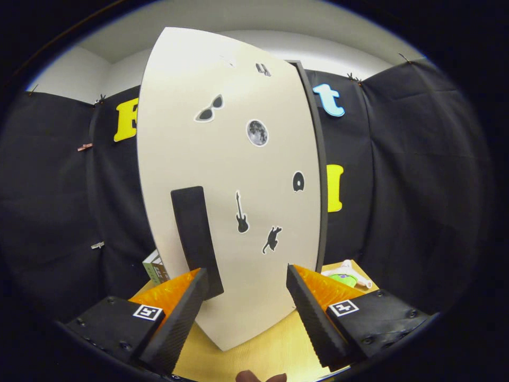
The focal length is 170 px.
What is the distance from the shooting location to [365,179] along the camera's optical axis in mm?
1097

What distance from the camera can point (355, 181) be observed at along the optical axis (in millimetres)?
1092

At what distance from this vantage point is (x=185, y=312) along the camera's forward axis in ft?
0.249

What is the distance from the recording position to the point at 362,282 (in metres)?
0.573

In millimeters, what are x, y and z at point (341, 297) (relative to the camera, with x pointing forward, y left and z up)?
(80, -57, -77)

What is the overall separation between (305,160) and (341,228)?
102.0 cm

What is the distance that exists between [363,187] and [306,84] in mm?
1025

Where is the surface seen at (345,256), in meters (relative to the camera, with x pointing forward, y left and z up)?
(1.202, -0.762, -0.607)

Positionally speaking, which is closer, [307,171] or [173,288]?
[173,288]

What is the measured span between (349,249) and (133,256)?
62.69 inches

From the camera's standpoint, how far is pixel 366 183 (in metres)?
1.102

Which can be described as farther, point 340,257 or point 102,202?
point 340,257

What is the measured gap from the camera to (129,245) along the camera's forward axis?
835 mm

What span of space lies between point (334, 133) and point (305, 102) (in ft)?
2.584

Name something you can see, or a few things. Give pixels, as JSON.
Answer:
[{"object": "tall cream-white cabinet door", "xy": [198, 159]}, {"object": "pale wooden tabletop", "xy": [267, 350]}]

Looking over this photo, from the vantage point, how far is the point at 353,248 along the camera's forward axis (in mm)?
1194

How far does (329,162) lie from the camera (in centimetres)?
105.6

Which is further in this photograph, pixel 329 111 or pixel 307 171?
pixel 329 111
